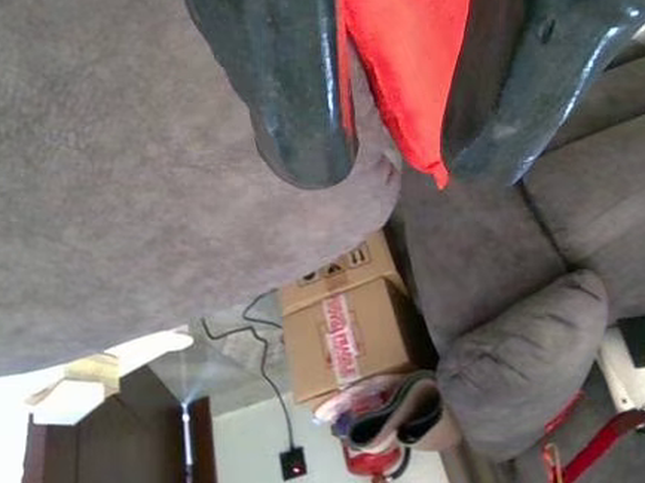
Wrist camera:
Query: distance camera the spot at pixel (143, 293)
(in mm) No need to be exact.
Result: Close to 402 mm.
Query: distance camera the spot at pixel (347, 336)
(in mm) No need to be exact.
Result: Close to 1135 mm.
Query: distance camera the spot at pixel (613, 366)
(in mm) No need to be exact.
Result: Close to 1103 mm.
